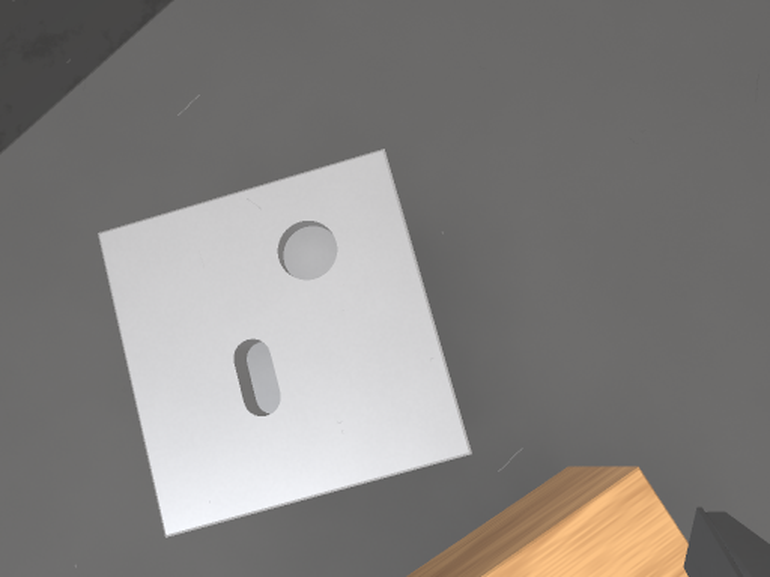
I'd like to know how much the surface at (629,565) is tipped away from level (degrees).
13°

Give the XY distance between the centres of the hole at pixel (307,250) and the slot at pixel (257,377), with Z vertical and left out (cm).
2.8cm

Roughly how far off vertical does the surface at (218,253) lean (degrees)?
90°

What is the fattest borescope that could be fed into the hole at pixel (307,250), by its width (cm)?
1.3cm

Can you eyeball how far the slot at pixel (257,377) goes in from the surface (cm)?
1.0cm

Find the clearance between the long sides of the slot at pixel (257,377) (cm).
0.8cm

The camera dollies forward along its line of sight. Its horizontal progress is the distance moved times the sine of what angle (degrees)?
9°

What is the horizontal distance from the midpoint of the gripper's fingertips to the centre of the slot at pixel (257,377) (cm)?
3.0cm

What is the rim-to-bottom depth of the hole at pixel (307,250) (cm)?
0.5cm

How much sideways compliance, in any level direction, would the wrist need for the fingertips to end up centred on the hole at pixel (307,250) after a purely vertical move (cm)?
5.0cm

